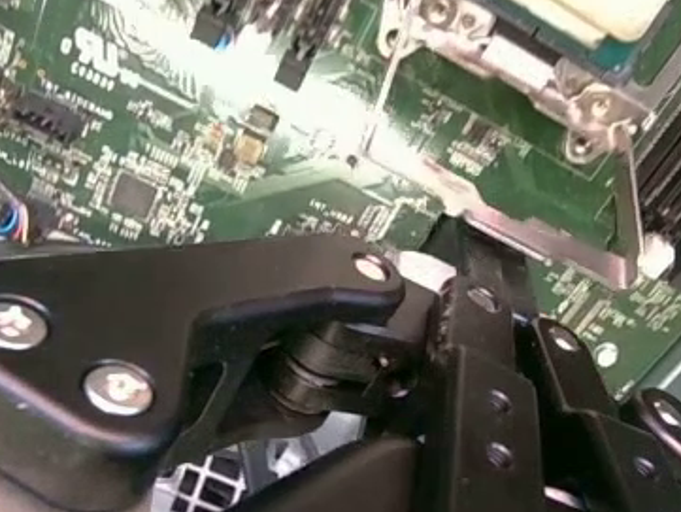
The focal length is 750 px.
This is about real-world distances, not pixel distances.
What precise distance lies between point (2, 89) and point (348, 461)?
168 millimetres

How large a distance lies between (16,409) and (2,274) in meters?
0.02

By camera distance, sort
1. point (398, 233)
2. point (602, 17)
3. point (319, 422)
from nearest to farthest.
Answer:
1. point (319, 422)
2. point (602, 17)
3. point (398, 233)

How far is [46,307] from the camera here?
7.8 cm

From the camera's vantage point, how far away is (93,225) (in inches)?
8.88

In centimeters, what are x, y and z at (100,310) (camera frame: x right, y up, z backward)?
(-2.5, -0.6, -8.1)

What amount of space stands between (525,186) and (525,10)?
4.8 cm

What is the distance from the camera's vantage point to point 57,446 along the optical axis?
0.07 meters

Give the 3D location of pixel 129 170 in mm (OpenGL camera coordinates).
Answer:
(-58, 23, -215)

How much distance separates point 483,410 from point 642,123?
12.7 cm

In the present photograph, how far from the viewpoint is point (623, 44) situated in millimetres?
175

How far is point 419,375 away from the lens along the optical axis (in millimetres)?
106

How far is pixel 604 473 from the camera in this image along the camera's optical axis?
88mm

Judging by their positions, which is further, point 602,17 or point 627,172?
point 627,172

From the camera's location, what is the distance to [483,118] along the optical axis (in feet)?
0.64

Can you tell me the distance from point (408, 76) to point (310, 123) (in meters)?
0.03

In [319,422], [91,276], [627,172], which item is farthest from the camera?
[627,172]

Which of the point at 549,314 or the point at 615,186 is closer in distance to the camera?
the point at 615,186

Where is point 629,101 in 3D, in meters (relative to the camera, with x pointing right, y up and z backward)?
(0.073, 0.039, -0.183)

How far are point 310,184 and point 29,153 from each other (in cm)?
7.8

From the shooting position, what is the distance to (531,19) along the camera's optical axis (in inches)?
6.92

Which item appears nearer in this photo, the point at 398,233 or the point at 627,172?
the point at 627,172

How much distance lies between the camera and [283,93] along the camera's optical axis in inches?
7.82
